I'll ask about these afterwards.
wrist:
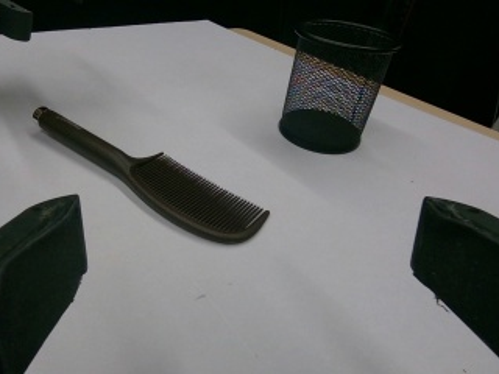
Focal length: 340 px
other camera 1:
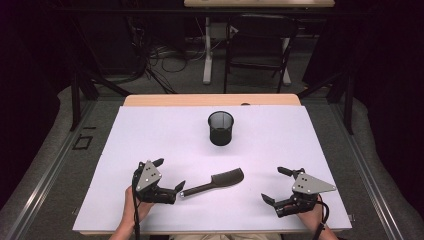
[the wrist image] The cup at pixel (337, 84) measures 7.6 centimetres across.
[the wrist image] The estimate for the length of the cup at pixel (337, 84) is 12.0 centimetres.
